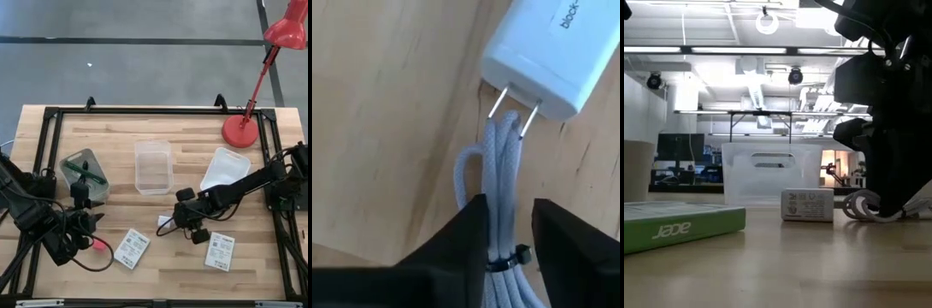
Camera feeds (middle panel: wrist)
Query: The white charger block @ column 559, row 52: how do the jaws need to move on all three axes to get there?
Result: right 1.3cm / up 5.6cm / forward 0.2cm
